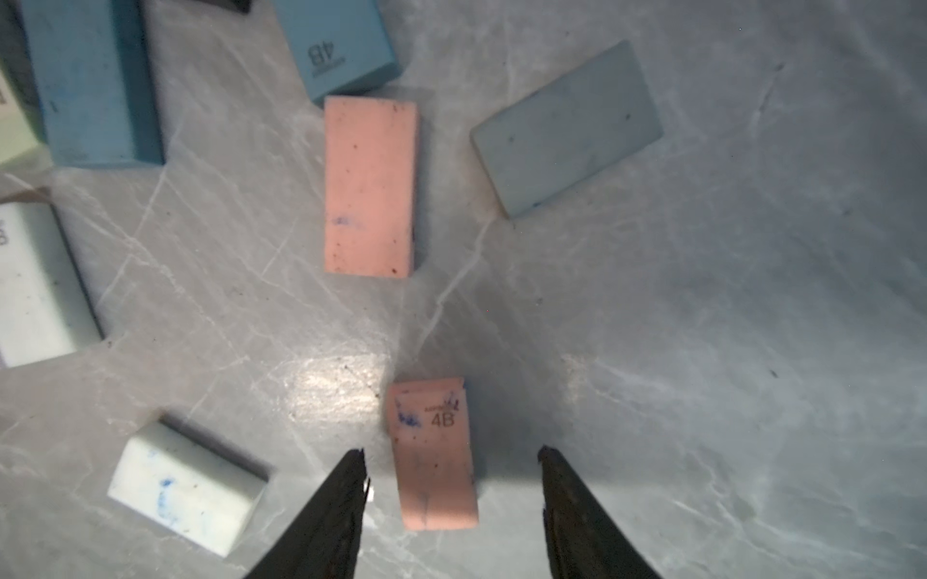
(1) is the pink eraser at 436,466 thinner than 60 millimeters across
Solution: Yes
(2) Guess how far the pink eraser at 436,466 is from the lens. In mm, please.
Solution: About 102 millimeters
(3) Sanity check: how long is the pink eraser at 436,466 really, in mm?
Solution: About 46 millimeters
